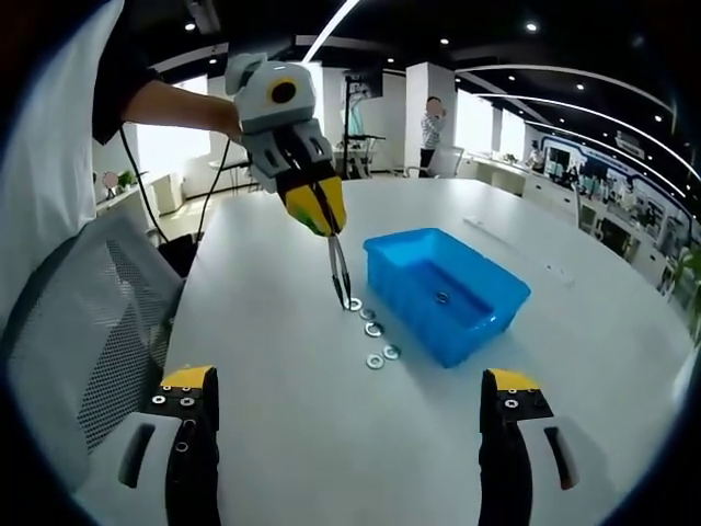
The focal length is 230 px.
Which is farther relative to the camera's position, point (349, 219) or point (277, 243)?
point (349, 219)

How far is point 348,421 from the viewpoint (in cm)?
14.3

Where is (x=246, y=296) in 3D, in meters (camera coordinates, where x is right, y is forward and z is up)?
(-0.127, 0.260, -0.035)

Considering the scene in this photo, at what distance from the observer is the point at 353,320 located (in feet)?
0.765

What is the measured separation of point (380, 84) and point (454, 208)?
1542 millimetres

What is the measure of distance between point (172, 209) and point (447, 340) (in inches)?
174.36

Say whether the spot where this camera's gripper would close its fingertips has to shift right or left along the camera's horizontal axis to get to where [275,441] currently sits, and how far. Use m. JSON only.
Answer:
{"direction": "left", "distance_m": 0.058}

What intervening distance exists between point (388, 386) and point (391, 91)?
507.4 cm

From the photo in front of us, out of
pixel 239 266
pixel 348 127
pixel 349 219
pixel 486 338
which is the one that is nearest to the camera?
pixel 486 338

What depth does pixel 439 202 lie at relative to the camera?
608 millimetres

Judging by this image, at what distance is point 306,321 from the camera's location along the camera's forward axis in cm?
23.0

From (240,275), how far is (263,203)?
14.20 inches

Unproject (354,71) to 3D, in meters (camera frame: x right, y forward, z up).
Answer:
(0.023, 1.466, 1.690)

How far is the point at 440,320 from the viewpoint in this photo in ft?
0.572

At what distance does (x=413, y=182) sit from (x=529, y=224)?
45.9 cm

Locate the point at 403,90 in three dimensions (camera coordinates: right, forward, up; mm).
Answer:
(1069, 3651, 3651)

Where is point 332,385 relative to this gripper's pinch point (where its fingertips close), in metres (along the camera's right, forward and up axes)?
(-0.020, 0.045, -0.033)

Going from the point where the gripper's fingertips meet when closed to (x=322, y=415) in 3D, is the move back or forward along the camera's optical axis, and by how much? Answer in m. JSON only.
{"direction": "forward", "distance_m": 0.021}

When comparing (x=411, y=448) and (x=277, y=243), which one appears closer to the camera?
(x=411, y=448)

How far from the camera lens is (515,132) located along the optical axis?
4228mm

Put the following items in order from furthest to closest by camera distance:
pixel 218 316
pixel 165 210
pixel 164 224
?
1. pixel 165 210
2. pixel 164 224
3. pixel 218 316

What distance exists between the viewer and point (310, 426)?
0.451ft

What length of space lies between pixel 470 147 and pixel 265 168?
556.7 cm

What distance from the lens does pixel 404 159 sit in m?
4.353

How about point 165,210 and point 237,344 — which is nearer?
point 237,344

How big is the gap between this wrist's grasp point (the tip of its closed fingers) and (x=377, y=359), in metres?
0.071

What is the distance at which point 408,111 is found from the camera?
3.716m
